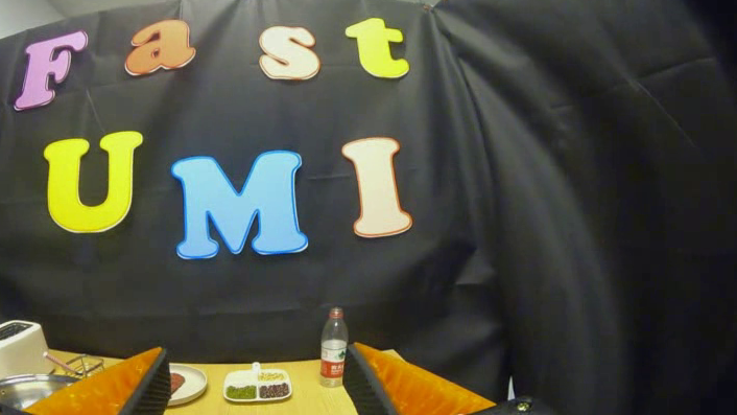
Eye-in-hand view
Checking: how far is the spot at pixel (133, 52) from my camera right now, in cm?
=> 78.9
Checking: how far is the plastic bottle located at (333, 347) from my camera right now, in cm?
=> 71.4
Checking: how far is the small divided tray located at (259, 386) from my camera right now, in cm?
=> 66.4
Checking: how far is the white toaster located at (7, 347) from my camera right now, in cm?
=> 33.9
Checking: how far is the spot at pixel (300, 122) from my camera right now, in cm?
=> 92.0
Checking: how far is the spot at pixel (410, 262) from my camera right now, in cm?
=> 95.6
